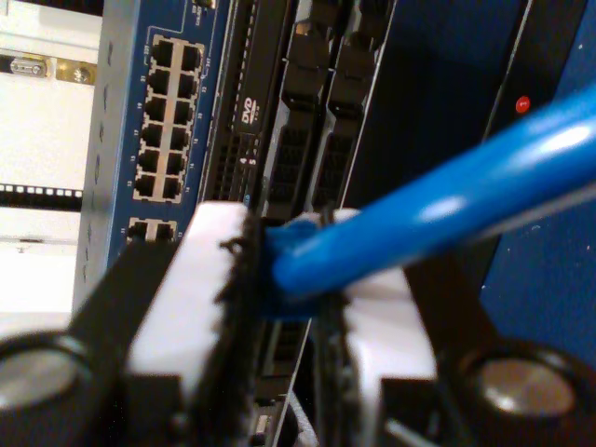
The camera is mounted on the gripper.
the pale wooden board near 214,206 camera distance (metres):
not found
